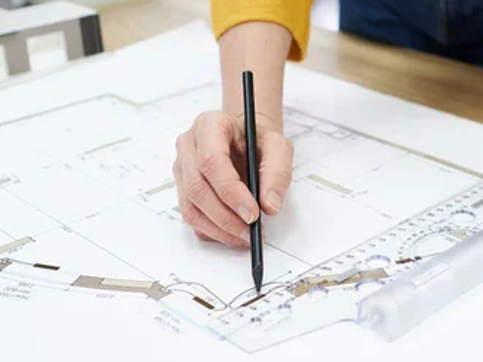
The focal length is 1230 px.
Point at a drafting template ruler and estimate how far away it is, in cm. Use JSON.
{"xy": [371, 265], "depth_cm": 87.2}
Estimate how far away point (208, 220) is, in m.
0.89
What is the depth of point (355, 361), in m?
0.78
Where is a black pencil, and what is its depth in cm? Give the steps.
Location: (252, 175)
Endpoints: (246, 70), (258, 291)
Apparent size = √((258 - 246)² + (291 - 70)²) = 221 px
Real size ≈ 16.0 cm
Depth = focal length · real size / apparent size = 1230 · 16.0 / 221 = 89.0 cm
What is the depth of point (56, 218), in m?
0.93
